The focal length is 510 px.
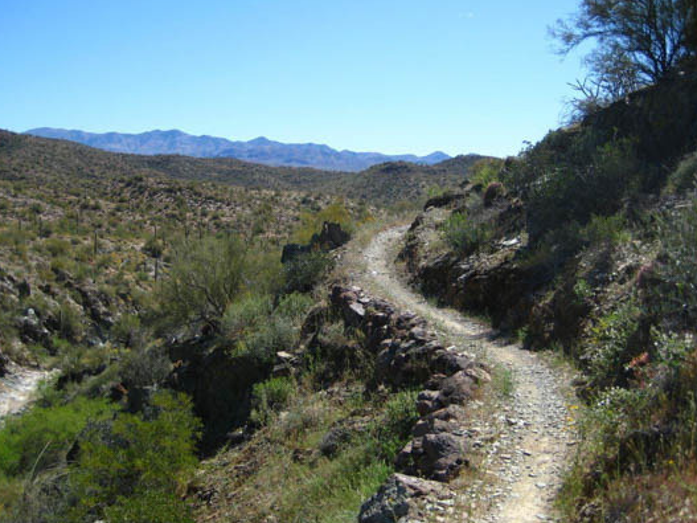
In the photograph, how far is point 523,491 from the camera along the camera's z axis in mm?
4548

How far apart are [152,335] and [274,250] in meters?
6.22

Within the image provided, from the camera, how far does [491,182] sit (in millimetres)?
16990

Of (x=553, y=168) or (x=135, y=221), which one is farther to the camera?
(x=135, y=221)

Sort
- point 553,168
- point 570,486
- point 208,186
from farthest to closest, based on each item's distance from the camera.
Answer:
point 208,186 → point 553,168 → point 570,486

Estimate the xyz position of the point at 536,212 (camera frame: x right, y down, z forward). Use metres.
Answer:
(4.54, -1.19, 12.38)

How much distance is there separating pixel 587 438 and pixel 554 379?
2205mm

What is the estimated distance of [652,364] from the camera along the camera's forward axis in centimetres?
550

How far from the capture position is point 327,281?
14.7 m

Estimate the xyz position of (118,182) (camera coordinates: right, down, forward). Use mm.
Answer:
(-24071, -8303, 52494)

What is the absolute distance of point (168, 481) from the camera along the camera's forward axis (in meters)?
9.13

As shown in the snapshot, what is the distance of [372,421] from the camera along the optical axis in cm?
733

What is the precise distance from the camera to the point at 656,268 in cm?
691

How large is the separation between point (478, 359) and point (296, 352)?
499 cm

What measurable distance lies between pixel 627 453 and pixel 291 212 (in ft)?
145

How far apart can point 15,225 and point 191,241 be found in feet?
79.1

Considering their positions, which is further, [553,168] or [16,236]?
[16,236]

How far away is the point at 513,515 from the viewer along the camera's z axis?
13.9 feet

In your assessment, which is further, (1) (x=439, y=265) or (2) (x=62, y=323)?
(2) (x=62, y=323)

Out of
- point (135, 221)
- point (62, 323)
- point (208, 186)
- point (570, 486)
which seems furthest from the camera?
point (208, 186)

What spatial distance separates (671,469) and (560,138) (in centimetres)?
1307

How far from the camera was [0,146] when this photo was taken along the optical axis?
2402 inches

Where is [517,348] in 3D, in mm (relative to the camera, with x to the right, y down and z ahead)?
(2883, 1486, 8766)
